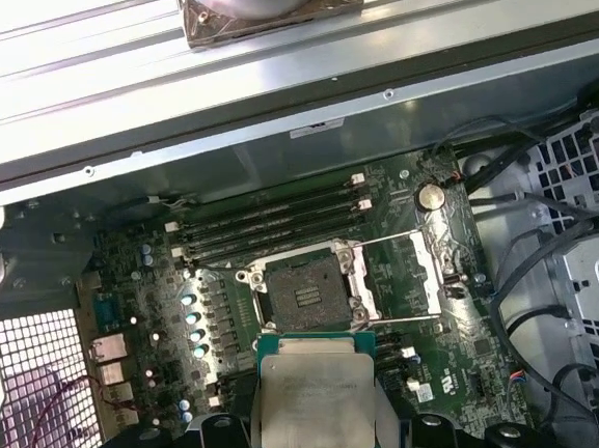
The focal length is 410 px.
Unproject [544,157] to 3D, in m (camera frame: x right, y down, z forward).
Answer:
(0.190, -0.052, 0.322)

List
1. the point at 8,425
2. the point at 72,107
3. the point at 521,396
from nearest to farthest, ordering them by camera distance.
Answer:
the point at 8,425 → the point at 521,396 → the point at 72,107

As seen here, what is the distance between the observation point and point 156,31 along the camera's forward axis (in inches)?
14.38

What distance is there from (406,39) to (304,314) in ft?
0.82

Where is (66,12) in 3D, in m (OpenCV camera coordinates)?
(-0.206, -0.187, 0.361)

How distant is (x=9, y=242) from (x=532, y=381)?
369 mm

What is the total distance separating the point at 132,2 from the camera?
0.36 meters

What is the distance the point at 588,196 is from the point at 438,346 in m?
0.15

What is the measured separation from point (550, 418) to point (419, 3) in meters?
0.36

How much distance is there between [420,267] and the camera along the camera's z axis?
0.32 metres

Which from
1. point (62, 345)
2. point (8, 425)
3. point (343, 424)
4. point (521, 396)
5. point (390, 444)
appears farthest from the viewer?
point (521, 396)

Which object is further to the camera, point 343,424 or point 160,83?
point 160,83

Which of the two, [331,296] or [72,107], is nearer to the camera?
[331,296]

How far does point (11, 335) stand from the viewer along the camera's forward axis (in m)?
0.22

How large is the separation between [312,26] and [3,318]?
32.1 centimetres

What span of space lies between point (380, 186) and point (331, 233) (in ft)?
0.18

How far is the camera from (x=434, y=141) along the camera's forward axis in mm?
323

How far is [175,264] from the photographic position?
11.94 inches

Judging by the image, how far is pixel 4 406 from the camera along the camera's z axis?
0.20m

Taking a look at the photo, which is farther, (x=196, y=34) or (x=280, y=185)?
(x=196, y=34)

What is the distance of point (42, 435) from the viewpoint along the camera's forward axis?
0.731ft

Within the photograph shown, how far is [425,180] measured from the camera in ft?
1.08

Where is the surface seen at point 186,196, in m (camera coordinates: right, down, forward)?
(-0.086, -0.021, 0.312)
